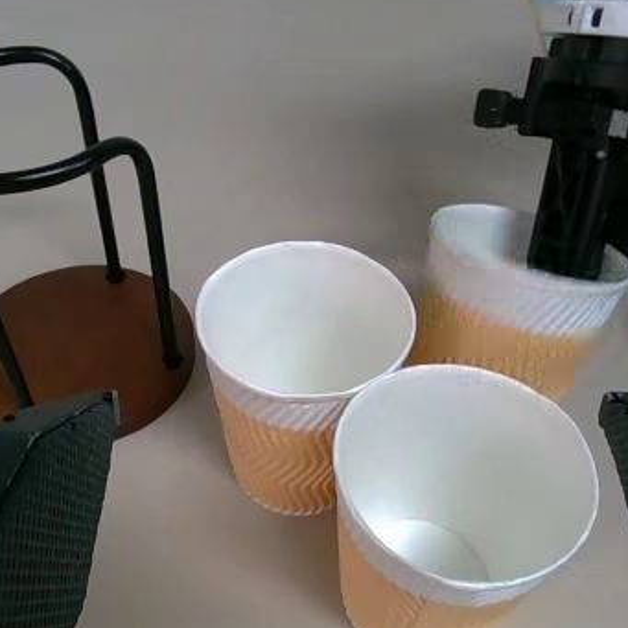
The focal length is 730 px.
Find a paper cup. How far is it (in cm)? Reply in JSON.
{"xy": [466, 476], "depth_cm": 23.9}
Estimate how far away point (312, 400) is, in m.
0.211
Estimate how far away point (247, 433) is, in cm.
23.7
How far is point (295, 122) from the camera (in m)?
0.449
